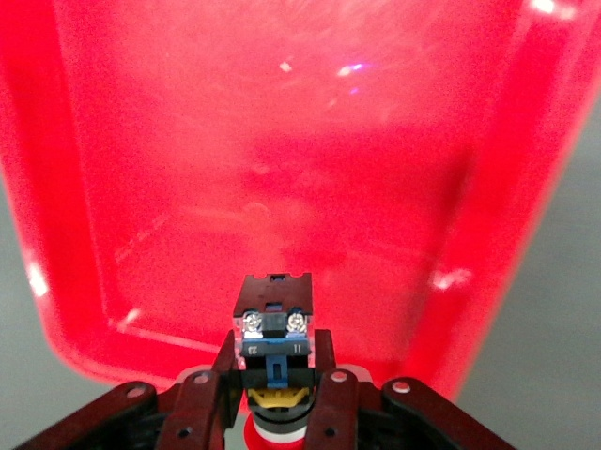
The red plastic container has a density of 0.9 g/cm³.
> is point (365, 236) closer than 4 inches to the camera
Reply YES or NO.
NO
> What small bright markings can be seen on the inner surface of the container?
Shiny light reflections
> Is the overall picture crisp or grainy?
Grainy
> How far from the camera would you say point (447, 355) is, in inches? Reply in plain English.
8.0 inches from the camera.
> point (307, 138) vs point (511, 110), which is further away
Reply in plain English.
Point (307, 138), I'd say.
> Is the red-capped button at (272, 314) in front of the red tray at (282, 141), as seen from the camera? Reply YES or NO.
YES
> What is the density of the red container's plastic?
The red container's plastic has a density of 0.9 g/cm³.
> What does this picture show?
A gripper holds a small electrical component with screw terminals over an empty red plastic tray on a grey surface.
